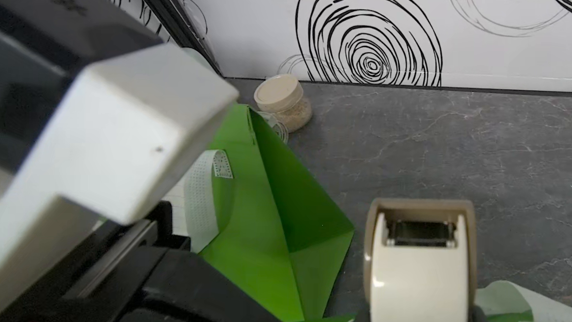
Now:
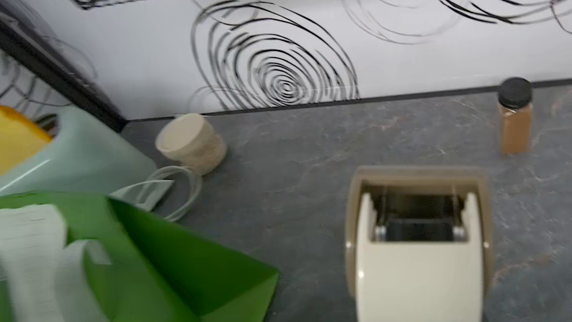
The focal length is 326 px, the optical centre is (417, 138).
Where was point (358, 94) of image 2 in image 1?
[441, 82]
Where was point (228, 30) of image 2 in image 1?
[331, 2]
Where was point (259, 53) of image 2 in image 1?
[354, 28]
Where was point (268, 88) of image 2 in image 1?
[355, 64]
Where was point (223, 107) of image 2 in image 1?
[310, 77]
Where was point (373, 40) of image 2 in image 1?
[469, 27]
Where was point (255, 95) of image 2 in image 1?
[341, 70]
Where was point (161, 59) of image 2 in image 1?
[265, 22]
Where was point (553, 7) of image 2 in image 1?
out of view
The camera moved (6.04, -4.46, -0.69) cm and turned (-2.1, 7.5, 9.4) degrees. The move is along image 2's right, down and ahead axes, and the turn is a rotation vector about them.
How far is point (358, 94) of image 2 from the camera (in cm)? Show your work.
In image 1: (441, 82)
Lens distortion: small
Corrected for the turn = (441, 82) rotated by (2.1, -7.5, -9.4) degrees = (388, 70)
Disparity in x = 388 - 358 = 30 px
Pixels from centre = 388 - 417 = -29 px
Depth = (focal length * move right - pixels from centre * move ahead) / disparity = (326 * 6.04 - (-29) * (-0.69)) / 30 = (1969.04 - 20.01) / 30 = 1949.03 / 30 = 65.0 cm
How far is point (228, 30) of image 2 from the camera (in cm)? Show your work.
In image 1: (331, 2)
Lens distortion: small, but non-square pixels can throw off triangulation
Depth by eye ~ 57.5 cm
